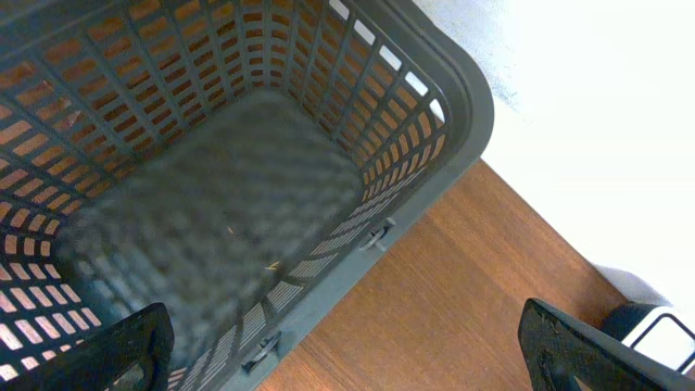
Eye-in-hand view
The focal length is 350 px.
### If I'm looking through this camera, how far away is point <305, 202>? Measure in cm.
48.7 centimeters.

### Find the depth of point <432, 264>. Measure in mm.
538 millimeters.

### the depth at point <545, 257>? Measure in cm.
58.1 centimeters.

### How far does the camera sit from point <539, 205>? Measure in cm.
59.4 centimeters.

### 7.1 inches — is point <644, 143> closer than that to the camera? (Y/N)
N.

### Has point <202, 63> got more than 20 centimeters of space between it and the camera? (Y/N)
Y.

